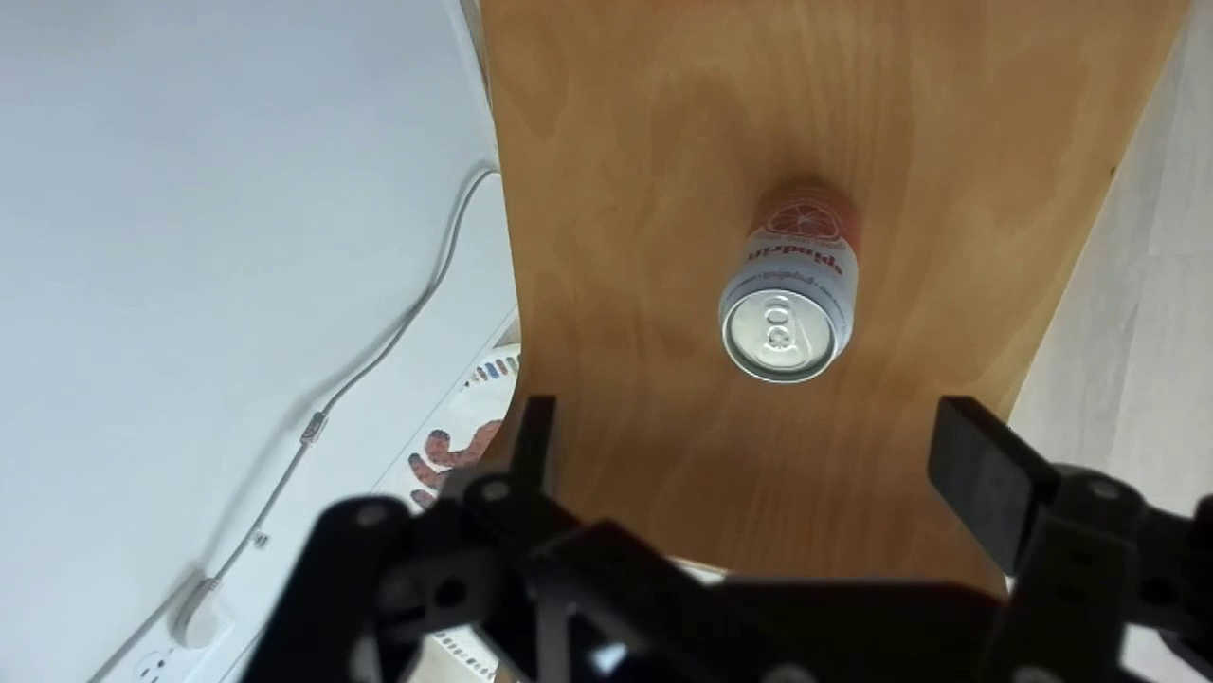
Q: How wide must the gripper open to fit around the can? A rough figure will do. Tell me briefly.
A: Edge to edge, the can spans 2 inches.
